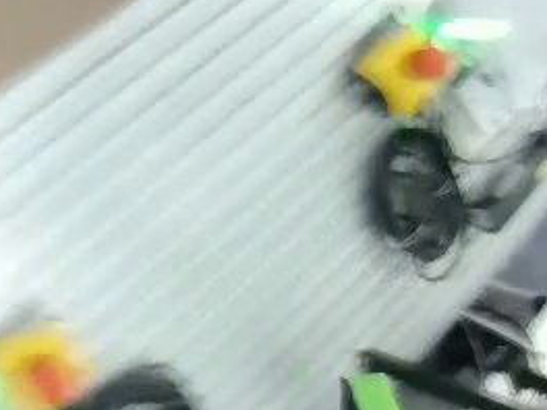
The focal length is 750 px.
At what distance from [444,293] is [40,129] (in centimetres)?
58.0

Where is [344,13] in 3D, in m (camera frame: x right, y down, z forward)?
(0.083, -0.210, 0.817)

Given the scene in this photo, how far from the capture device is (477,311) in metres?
1.027

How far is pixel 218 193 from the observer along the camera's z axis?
0.758 meters

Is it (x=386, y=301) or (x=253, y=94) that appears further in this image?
(x=386, y=301)

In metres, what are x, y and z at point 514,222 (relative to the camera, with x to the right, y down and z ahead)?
(0.340, 0.024, 1.021)

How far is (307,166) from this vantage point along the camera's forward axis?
0.819 m

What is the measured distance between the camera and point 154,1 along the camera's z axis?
684 millimetres

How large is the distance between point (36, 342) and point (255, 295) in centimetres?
27.1

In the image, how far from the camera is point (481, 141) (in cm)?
93.2

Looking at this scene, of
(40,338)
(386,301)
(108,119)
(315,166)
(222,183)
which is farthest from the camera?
(386,301)

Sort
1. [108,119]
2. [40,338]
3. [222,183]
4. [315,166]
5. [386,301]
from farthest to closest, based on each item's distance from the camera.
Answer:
[386,301] → [315,166] → [222,183] → [108,119] → [40,338]

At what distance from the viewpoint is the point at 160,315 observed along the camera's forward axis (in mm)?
741

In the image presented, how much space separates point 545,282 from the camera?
2.328m

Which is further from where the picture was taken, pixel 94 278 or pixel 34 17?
pixel 94 278

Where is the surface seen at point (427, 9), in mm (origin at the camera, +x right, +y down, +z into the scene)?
(193, -234, 885)

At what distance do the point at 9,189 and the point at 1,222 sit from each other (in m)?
0.030

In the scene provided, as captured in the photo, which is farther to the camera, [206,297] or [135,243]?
[206,297]

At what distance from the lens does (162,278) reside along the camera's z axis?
736mm

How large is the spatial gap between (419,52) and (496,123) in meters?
0.198

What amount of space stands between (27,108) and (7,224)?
0.344 feet

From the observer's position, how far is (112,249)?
2.293ft
